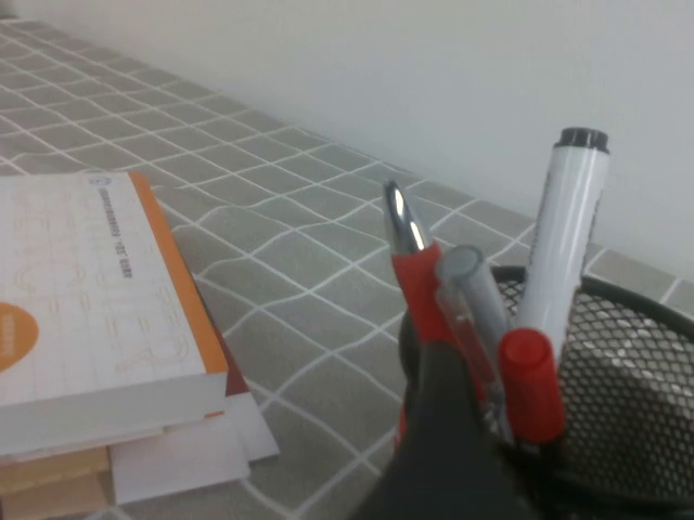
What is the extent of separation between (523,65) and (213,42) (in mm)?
340

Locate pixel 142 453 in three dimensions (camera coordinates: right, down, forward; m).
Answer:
(-0.075, 0.072, 0.254)

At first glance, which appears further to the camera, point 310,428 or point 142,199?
point 142,199

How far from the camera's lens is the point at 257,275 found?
0.383m

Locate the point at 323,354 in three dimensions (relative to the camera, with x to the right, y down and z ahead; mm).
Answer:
(-7, 44, 325)

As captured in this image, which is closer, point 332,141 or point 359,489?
point 359,489

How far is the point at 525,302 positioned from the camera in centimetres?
17.0

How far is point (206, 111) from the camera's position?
63.4cm

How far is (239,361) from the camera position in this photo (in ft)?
1.026

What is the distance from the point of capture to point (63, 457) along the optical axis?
23.0 cm

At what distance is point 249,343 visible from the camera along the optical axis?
0.325 m

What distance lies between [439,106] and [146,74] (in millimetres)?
351

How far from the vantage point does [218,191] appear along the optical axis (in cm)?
47.9

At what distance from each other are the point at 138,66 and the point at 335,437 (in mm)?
586

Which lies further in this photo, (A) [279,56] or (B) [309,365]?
(A) [279,56]

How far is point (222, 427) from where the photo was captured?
0.893ft

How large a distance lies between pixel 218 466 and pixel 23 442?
0.071 meters
